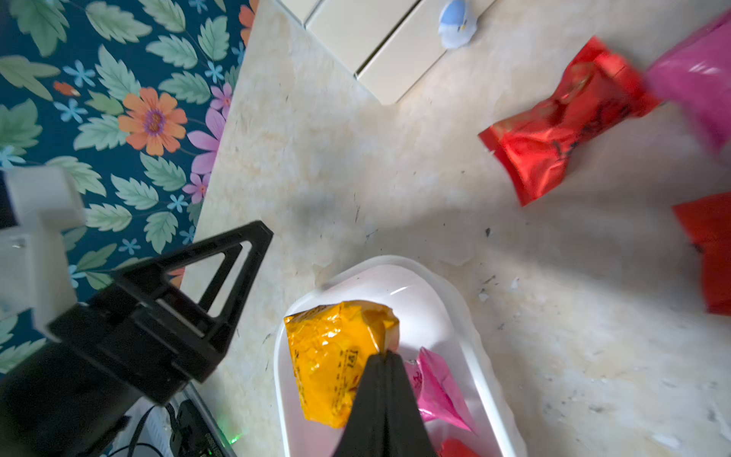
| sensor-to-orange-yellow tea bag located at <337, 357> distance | 10.0 cm |
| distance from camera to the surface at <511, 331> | 17.8 cm |
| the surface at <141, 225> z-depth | 45.6 cm |
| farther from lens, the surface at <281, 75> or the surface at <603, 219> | the surface at <281, 75> |
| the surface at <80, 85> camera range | 36.4 cm |
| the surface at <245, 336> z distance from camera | 33.3 cm |
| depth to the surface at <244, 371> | 32.6 cm |
